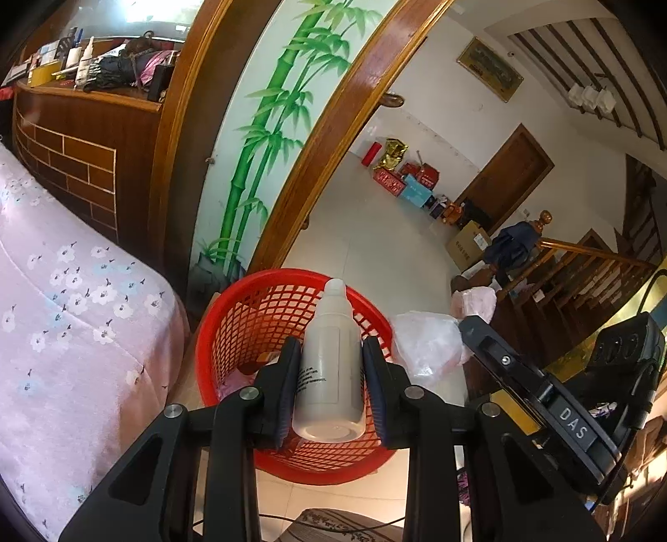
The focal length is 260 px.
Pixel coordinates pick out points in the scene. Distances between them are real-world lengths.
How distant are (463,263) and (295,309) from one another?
2987 millimetres

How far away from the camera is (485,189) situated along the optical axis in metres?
3.491

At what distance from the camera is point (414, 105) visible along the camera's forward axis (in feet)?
9.811

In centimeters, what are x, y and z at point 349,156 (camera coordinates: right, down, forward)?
(25.5, -178.8, 349.9)

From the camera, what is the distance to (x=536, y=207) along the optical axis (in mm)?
3358

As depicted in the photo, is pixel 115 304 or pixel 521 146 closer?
pixel 115 304

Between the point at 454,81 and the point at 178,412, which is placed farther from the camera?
the point at 454,81

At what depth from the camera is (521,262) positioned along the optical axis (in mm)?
1860

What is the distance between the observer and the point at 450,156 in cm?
333.7

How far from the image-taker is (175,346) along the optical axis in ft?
0.758

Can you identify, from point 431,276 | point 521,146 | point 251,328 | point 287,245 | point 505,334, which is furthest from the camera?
point 521,146

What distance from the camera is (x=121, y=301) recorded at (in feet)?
0.587

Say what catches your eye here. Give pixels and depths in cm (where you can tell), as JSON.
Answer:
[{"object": "bag", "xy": [425, 342], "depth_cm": 13.9}, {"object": "pink flowered cloth", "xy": [63, 313]}, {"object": "white plastic bottle", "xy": [329, 367], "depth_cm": 9.7}, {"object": "bamboo panel", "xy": [267, 125], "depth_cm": 42.0}, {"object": "red mesh basket", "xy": [267, 317]}]

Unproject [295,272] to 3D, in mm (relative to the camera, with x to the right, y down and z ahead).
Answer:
(-40, -6, 280)

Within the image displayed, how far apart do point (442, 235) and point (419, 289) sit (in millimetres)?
1570

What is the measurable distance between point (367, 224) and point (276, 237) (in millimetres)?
2036

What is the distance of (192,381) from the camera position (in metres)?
0.294

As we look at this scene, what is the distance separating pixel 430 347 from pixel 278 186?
46.5cm
